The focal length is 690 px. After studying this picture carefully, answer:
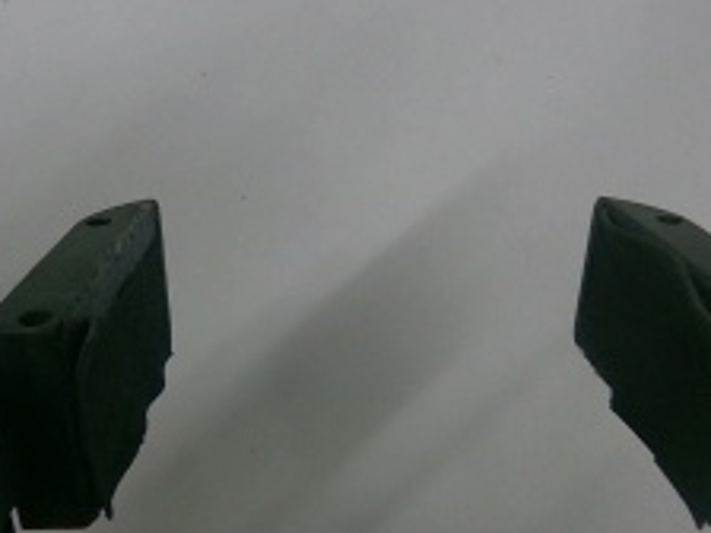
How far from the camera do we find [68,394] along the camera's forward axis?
7.1cm

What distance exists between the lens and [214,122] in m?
0.14

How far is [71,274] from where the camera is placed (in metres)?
0.08

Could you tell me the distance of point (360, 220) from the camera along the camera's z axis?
14.0 centimetres

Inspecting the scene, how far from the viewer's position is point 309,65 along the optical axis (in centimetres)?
14.3

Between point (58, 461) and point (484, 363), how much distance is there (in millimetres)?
87

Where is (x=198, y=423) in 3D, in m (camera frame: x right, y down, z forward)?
(-0.031, 0.031, 0.132)

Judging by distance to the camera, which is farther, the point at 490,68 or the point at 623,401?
the point at 490,68

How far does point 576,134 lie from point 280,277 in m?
0.07

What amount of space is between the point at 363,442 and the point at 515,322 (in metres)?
0.04

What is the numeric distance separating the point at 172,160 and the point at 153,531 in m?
0.07

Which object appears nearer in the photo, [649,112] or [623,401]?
[623,401]

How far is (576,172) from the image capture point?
5.67 inches

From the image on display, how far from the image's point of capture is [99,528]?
5.06 inches

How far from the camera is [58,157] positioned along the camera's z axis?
0.449 ft

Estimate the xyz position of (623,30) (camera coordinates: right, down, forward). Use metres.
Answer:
(0.057, -0.050, 0.149)

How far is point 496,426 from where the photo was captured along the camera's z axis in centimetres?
13.6

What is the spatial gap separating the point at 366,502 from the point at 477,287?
0.05 meters

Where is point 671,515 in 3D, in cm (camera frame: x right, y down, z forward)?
(6.2, 4.9, 13.6)
